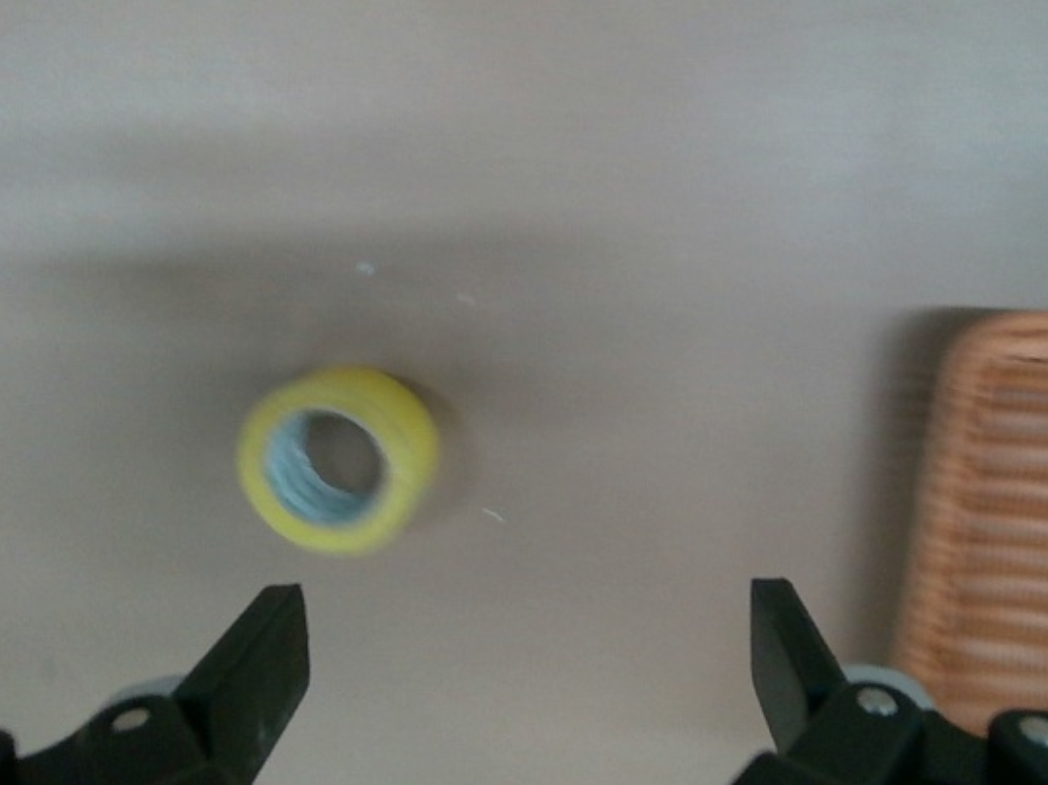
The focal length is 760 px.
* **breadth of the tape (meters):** 0.114
